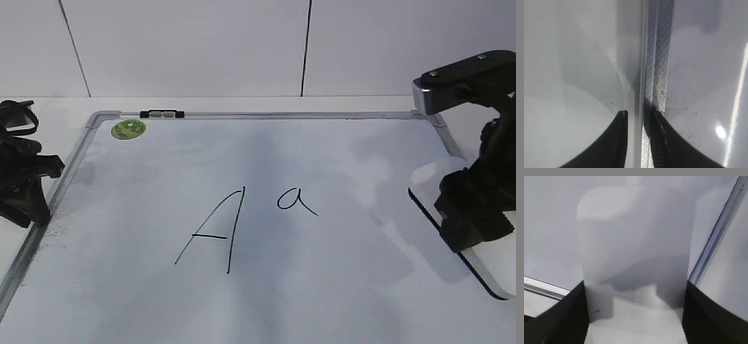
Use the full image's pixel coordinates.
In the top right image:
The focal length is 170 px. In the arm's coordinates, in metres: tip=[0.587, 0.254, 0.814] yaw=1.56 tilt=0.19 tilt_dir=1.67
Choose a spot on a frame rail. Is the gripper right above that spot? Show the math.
Frame rail: pixel (658, 70)
Going straight down, the gripper lands at: (637, 123)
Offset right in the picture ≈ 0.014 m
Offset up in the picture ≈ 0.040 m
Picture right, in the arm's axes = (cos(yaw), sin(yaw)) = (cos(1.56), sin(1.56)) = (0.011, 1.000)
Picture up, in the arm's axes = (-sin(yaw), cos(yaw)) = (-1.000, 0.011)
Move = offset right * picture right + offset up * picture up = 0.014 * (0.011, 1.000) + 0.040 * (-1.000, 0.011) = (-0.040, 0.014) m
Goal = tip + move = (0.587, 0.254) + (-0.040, 0.014) = (0.547, 0.268) m
Distance to move = sqrt((-0.040)^2 + 0.014^2) = 0.042 m
Lined up (within 0.02 m)? 0.042 >= 0.02, so no
